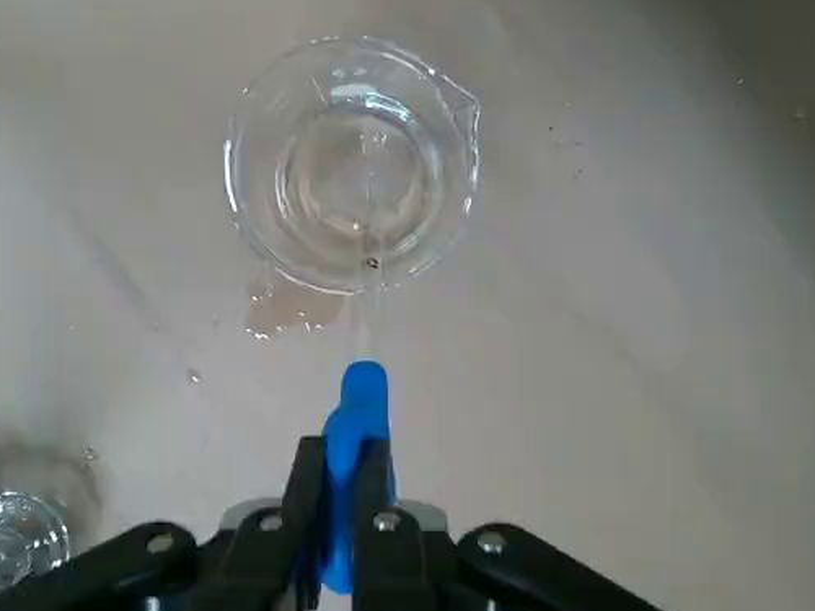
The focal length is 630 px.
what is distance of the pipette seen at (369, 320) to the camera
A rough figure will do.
roughly 14 inches
